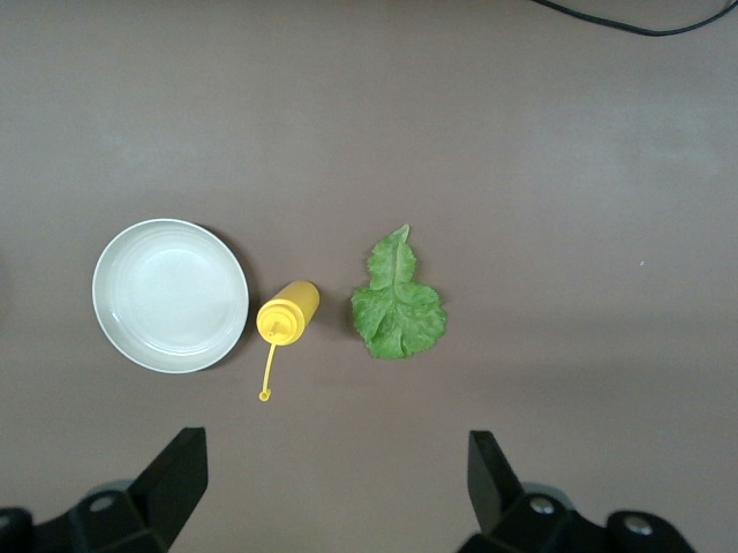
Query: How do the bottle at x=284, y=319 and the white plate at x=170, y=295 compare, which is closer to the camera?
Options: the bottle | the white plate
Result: the bottle
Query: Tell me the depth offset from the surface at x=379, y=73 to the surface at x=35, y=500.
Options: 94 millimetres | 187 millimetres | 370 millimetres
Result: 94 millimetres
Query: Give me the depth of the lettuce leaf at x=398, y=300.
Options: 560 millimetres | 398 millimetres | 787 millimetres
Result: 560 millimetres
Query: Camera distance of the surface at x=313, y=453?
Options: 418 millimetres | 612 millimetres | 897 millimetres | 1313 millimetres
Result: 612 millimetres
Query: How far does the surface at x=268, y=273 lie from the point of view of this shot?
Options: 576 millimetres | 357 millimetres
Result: 576 millimetres
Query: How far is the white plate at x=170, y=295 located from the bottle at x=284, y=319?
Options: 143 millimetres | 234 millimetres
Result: 234 millimetres
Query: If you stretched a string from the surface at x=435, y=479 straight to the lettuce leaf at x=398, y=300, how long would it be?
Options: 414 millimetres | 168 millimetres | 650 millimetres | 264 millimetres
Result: 264 millimetres
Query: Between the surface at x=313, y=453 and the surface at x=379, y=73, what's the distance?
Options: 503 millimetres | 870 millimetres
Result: 503 millimetres
